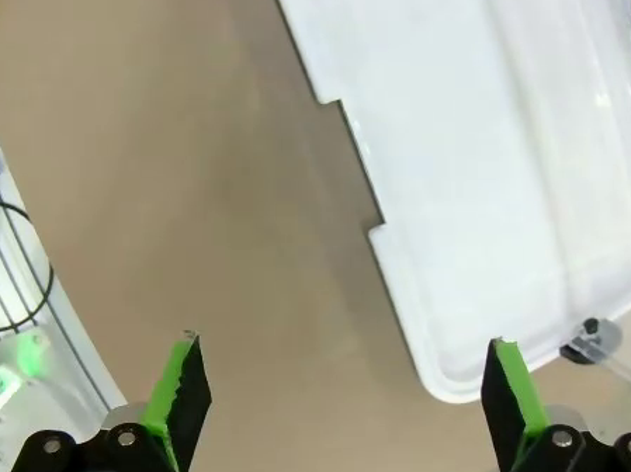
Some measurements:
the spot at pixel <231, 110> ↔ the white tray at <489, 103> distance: 20.5 centimetres.
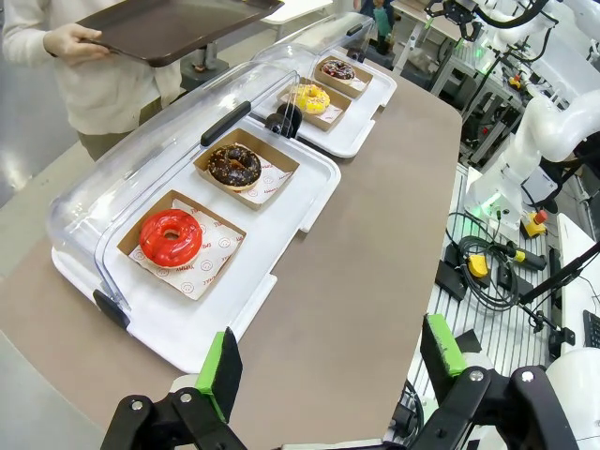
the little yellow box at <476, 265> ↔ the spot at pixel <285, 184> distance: 54.7 centimetres.
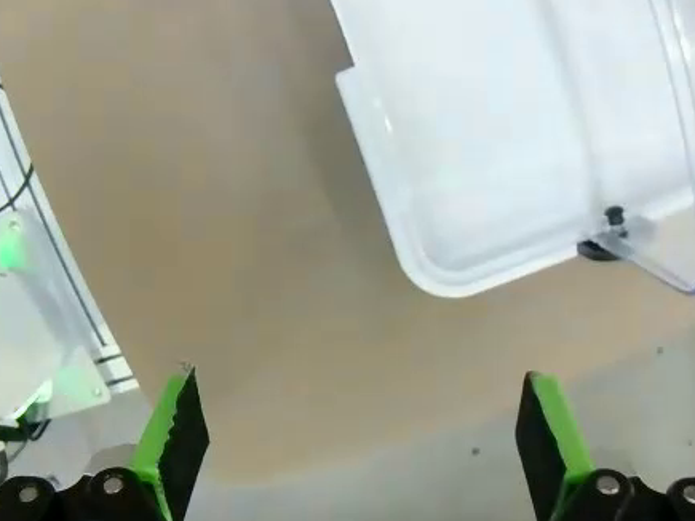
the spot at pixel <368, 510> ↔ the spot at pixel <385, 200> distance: 126.2 centimetres.
